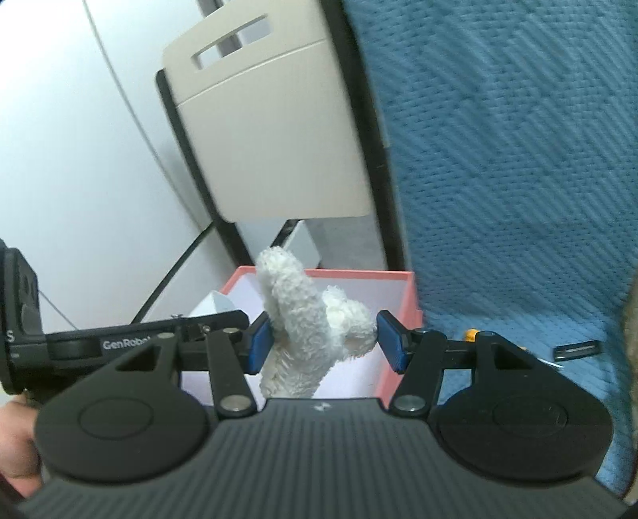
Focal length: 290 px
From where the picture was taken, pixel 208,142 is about 43.6 cm away.
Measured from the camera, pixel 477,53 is 20.7 cm away.
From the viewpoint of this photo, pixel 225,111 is 38.6 cm away.
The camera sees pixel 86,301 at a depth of 39.5 cm.
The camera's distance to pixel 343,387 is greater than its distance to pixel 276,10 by 13.1 cm.
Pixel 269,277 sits 11.6 cm from the camera.
